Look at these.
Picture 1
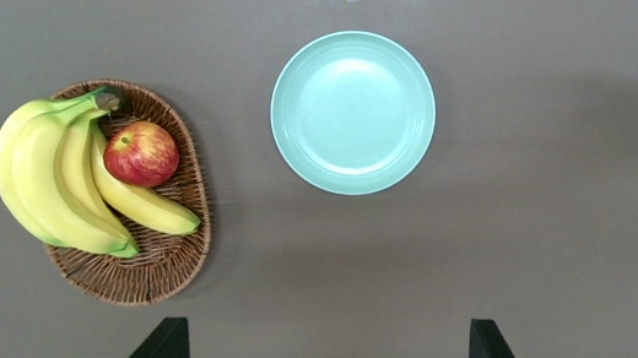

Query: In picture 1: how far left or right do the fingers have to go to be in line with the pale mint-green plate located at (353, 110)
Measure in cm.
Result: Right: 0.1 cm
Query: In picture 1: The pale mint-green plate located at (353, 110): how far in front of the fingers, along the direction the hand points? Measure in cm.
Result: 43.4 cm
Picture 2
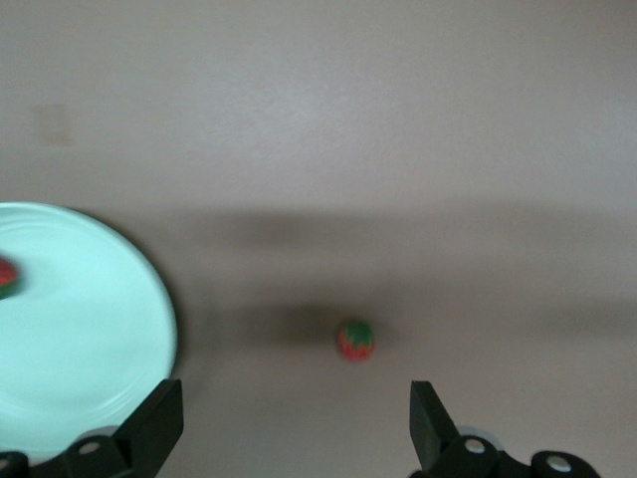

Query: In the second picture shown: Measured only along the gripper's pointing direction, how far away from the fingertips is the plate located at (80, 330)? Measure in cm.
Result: 13.4 cm
